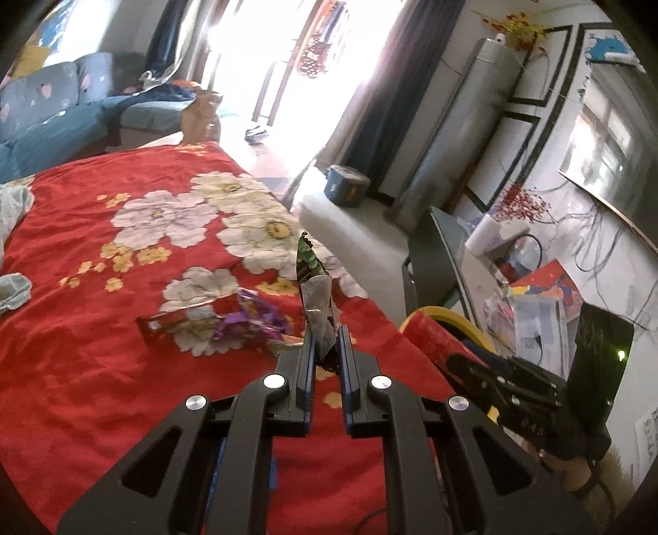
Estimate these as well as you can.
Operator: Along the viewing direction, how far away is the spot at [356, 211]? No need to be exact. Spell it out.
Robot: One hundred ninety-four centimetres.
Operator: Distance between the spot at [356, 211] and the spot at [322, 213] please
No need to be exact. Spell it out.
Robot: Thirty-five centimetres.
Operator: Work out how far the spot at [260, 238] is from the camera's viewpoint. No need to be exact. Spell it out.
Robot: Thirty-four centimetres.
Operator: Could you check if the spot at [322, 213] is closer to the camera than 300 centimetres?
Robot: Yes.
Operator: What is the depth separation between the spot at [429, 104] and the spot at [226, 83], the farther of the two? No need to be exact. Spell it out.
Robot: Thirty-two centimetres.
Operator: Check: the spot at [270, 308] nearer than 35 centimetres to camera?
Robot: Yes.
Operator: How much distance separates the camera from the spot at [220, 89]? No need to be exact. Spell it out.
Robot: One hundred ninety-four centimetres.
